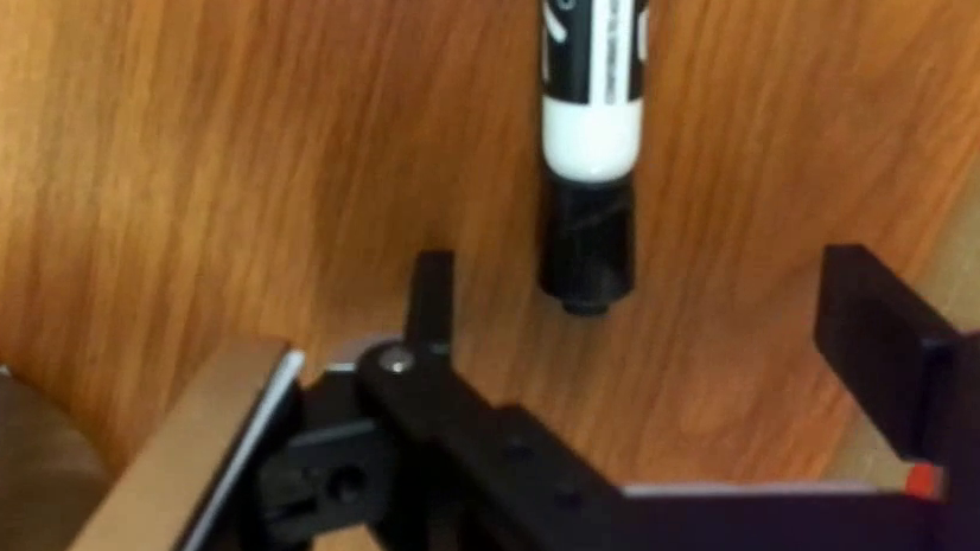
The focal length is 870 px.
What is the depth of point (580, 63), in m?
0.152
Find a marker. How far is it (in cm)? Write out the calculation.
Position in the image: (599, 252)
Opposite edges: (542, 35), (645, 41)
Size in the image = √((645 − 542)² + (41 − 35)²) = 103 px
Physical size ≈ 1.8 cm
Depth = focal length × physical size ÷ size in the image = 870 × 1.8 ÷ 103 = 15.2 cm
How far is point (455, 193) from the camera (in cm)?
16.7
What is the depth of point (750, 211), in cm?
18.4
